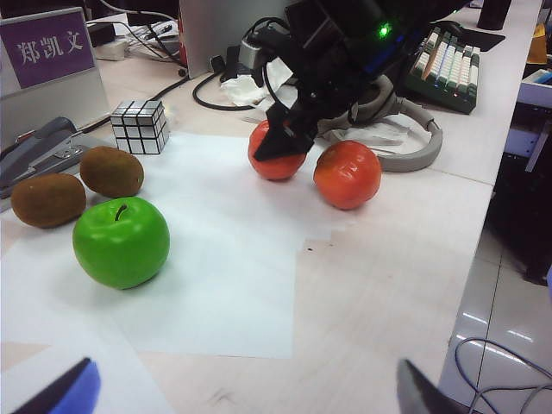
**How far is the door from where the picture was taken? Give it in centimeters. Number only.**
No door in this image.

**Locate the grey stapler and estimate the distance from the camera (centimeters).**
(x=38, y=151), 49.3 centimeters

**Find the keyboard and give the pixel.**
(x=448, y=65)

